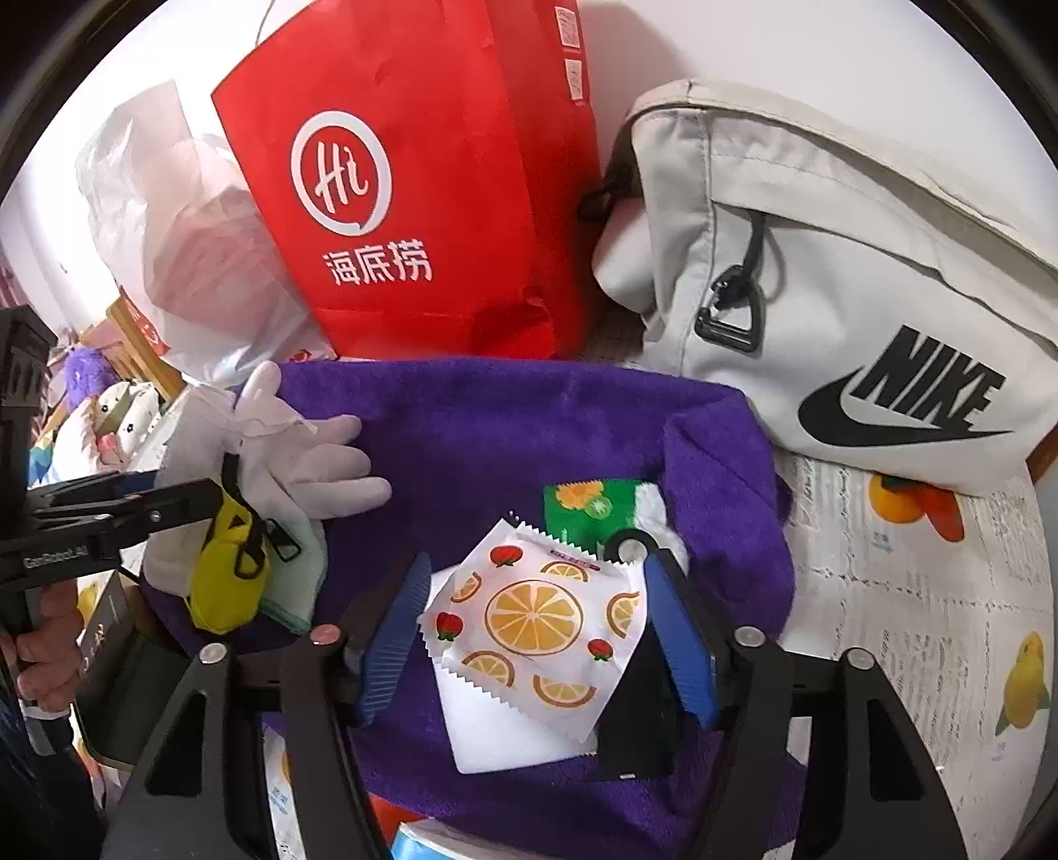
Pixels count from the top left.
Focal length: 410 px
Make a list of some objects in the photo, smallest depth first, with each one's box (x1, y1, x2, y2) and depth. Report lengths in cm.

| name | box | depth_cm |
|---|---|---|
| yellow pouch | [186, 486, 270, 635] | 14.9 |
| green packet | [544, 479, 643, 554] | 18.0 |
| white glove | [143, 363, 391, 630] | 18.5 |
| purple towel | [280, 359, 794, 860] | 22.8 |

